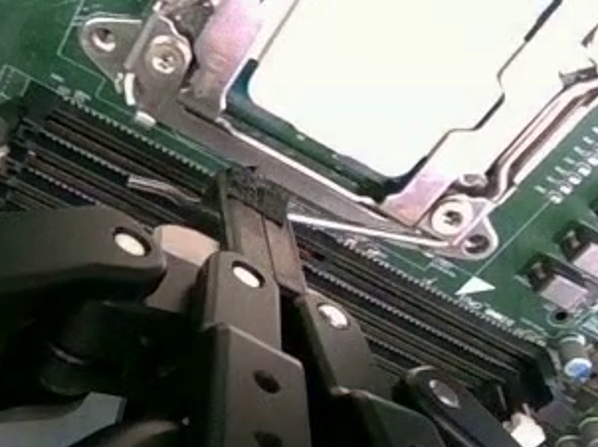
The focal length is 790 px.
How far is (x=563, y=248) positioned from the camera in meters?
0.186

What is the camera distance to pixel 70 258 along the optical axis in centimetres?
9.9

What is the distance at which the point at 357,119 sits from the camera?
160 millimetres

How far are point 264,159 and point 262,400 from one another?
0.287 ft

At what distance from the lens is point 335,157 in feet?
0.548

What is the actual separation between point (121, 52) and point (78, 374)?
0.076 meters

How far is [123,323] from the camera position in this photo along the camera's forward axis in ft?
0.346

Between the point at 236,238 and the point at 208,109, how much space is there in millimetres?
35

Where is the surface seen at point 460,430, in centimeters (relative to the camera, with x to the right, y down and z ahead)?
(2.3, 2.9, 11.4)

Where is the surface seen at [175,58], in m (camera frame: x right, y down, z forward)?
(-0.024, -0.032, 0.153)

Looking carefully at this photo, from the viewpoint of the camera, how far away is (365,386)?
11.3cm

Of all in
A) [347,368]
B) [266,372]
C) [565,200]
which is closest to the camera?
[266,372]

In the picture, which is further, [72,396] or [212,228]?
[212,228]

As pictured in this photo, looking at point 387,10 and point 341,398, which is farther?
point 387,10

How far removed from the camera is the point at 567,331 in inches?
7.99

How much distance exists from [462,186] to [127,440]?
110 mm

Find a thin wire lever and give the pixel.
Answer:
(361, 222)

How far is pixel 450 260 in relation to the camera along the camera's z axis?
190 millimetres
